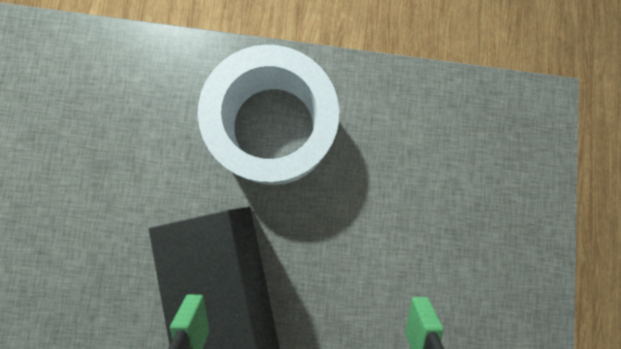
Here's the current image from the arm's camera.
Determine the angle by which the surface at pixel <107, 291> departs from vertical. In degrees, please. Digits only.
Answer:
90
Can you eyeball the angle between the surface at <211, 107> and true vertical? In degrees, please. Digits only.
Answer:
90
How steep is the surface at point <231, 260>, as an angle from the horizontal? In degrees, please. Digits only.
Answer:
1
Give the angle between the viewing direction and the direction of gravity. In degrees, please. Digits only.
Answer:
6
